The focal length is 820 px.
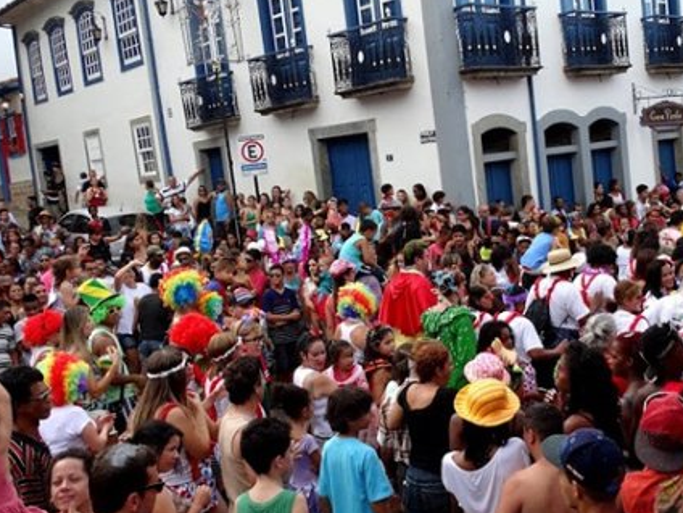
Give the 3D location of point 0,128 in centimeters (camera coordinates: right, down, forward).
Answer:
(-1184, -451, 2986)

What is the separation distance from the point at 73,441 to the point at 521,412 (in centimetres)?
243

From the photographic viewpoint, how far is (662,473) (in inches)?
120

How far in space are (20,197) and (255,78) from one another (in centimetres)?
1461

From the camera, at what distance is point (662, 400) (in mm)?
2963

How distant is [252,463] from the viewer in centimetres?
357

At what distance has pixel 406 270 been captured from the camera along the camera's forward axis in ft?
22.4

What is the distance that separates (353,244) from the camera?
894 cm

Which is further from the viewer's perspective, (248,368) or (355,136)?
(355,136)

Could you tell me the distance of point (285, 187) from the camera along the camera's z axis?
17.9m

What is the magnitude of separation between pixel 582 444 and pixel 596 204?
11079 millimetres

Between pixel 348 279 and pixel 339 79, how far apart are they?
751 cm

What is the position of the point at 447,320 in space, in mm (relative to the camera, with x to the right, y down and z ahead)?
(698, 419, 5354)

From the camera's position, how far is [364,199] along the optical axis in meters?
16.0

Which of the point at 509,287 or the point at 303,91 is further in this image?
the point at 303,91

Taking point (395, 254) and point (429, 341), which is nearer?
point (429, 341)

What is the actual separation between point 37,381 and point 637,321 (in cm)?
350

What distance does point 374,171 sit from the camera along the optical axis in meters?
15.4

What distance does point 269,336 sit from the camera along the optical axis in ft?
26.2

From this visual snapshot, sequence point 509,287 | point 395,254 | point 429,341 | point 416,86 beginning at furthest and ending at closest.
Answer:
point 416,86, point 395,254, point 509,287, point 429,341

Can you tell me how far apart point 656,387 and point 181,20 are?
54.4 ft

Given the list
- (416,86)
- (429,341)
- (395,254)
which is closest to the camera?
(429,341)

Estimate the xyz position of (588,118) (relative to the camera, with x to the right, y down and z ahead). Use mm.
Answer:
(4894, -2729, 15680)
